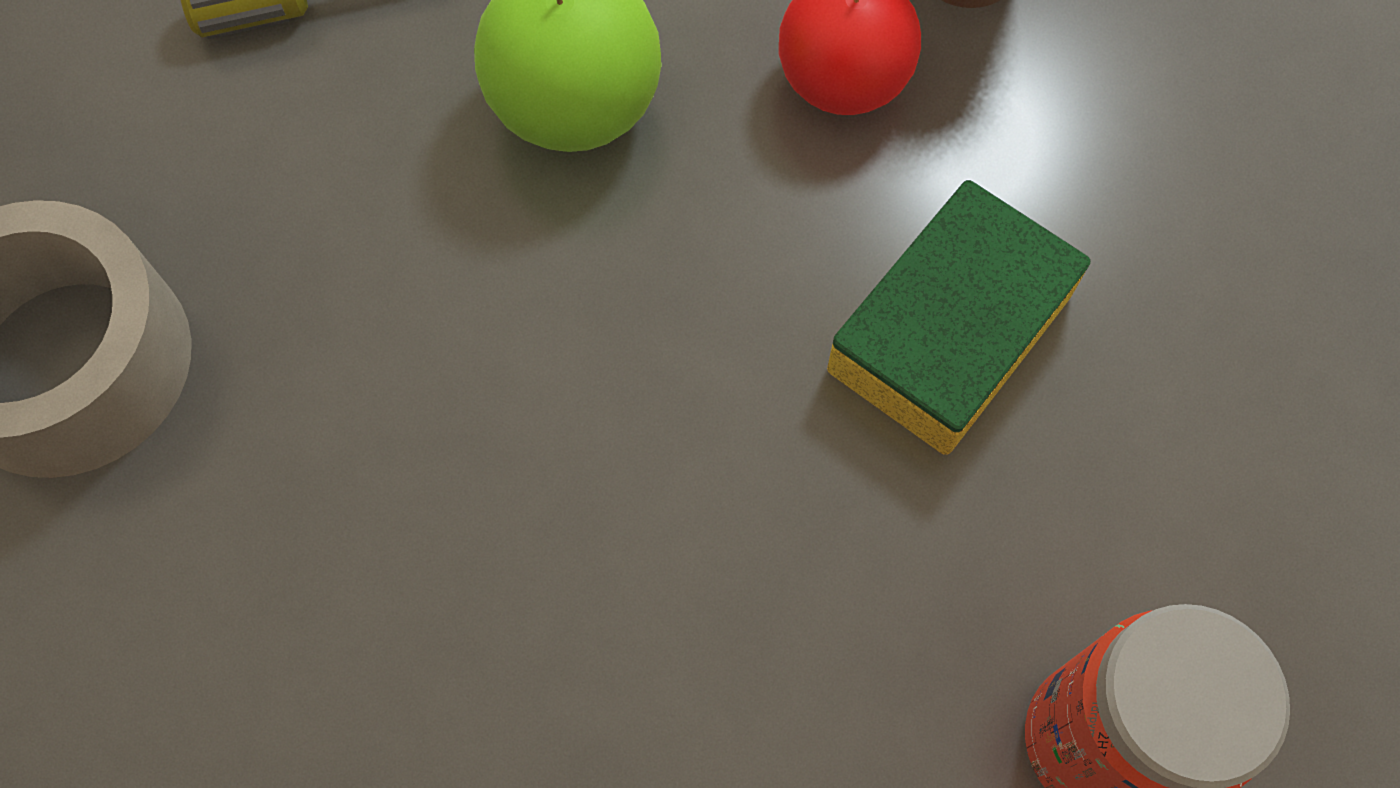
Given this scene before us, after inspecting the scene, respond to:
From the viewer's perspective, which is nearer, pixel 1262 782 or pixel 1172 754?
pixel 1172 754

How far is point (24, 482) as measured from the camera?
56.0cm

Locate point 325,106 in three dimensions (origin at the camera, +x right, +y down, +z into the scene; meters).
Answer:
(-0.176, -0.135, 0.629)

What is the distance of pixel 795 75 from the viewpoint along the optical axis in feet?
1.956

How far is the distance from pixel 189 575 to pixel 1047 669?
1.139 ft

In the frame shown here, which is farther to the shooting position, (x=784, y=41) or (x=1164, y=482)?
(x=784, y=41)

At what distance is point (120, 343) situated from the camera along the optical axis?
0.531m

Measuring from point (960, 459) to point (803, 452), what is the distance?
0.066 meters

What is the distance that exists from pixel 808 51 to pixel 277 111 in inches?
9.85

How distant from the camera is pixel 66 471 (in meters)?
0.556

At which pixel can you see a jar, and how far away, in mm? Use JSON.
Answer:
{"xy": [1161, 706], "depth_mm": 415}

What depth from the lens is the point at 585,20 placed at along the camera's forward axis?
21.93 inches

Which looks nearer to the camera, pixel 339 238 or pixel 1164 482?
pixel 1164 482

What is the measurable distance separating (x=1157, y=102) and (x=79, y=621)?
52.5 cm

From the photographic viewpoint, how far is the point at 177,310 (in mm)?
575

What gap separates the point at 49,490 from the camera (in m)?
0.558

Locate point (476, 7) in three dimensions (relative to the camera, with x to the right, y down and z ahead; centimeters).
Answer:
(-10.9, -18.8, 65.1)

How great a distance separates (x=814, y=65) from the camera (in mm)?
585
